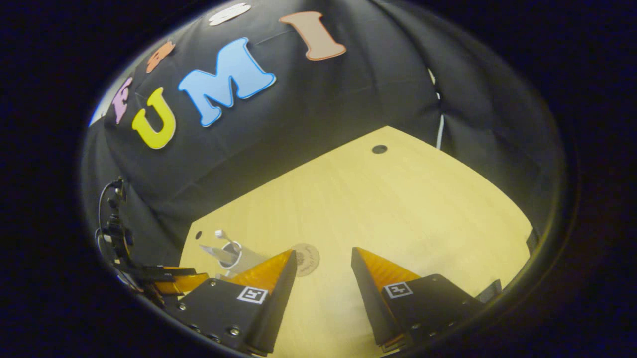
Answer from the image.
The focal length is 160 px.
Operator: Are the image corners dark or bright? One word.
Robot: Dark
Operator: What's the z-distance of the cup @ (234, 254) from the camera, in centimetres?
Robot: 25.8 cm
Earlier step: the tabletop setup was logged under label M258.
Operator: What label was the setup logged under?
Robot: The setup was logged under label M258.
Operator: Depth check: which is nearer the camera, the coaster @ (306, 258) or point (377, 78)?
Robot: the coaster @ (306, 258)
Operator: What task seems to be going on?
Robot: Possibly handling items on a table
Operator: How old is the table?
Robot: I can't tell the table's age from a photo.
